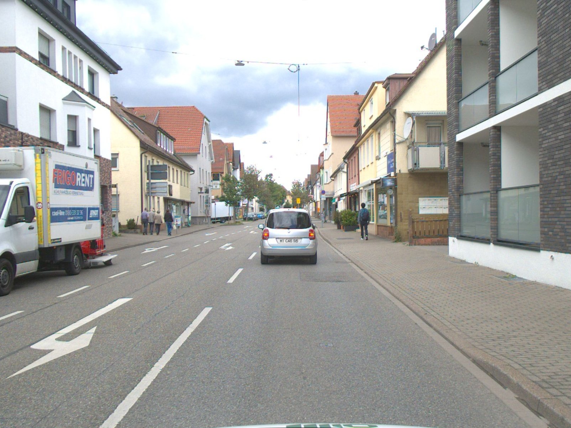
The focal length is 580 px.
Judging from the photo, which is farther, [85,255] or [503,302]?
[85,255]

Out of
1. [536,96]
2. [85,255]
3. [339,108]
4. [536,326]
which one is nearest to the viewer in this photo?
[536,326]

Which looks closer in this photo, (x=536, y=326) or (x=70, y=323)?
(x=536, y=326)

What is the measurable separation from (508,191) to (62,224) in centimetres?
1045

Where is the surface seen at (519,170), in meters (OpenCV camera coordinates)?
(5.65, -1.01, 13.74)

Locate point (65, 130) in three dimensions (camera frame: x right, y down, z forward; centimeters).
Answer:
(-985, -358, 2612)

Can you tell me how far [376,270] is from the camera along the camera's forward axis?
15.1 meters

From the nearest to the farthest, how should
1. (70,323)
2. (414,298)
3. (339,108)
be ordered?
(70,323) → (414,298) → (339,108)

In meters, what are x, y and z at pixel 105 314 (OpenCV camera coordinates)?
(-2.82, 1.50, 9.11)

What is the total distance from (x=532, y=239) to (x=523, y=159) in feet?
8.47

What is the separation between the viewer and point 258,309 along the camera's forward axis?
946 centimetres

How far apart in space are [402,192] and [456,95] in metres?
9.31

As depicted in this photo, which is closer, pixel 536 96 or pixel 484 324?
pixel 484 324

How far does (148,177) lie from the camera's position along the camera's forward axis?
137 ft

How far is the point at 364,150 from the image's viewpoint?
121ft

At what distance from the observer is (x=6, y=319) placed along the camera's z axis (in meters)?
9.14

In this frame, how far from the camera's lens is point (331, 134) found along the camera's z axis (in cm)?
6829

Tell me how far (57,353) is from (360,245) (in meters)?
19.7

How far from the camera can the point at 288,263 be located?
17449 millimetres

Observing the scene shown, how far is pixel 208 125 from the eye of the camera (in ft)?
244

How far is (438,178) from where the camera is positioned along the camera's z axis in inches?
1016

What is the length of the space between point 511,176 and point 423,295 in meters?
4.90

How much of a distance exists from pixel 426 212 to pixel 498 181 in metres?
12.1
